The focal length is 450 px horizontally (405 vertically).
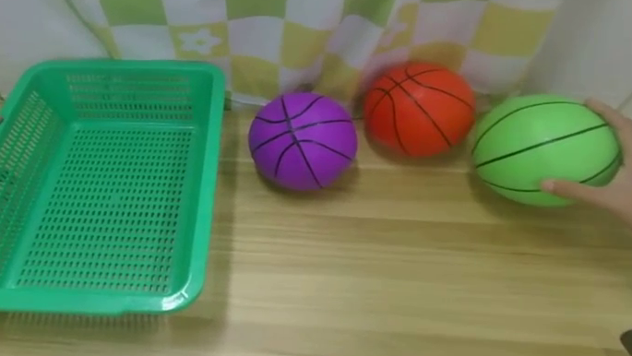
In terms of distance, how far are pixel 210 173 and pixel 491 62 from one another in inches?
15.29

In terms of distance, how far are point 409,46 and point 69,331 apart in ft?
1.752

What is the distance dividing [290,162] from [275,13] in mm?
200

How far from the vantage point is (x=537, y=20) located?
53.3cm

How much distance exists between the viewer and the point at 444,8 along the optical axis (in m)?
0.534

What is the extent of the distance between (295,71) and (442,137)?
0.200 m

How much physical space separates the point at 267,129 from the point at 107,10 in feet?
0.806

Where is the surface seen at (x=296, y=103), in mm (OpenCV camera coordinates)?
(-21, -92, 499)

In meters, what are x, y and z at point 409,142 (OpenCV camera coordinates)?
(0.109, -0.049, 0.562)

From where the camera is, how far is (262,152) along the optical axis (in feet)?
1.681

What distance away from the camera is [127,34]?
508 millimetres

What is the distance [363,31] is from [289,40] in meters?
0.090

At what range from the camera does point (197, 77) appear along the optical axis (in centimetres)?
55.4

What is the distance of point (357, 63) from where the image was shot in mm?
554

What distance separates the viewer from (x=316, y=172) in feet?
1.651

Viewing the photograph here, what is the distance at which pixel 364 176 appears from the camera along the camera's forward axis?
60.5 centimetres

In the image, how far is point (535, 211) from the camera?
0.588 metres

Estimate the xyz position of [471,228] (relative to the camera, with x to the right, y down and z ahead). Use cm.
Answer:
(17.4, 6.1, 56.6)
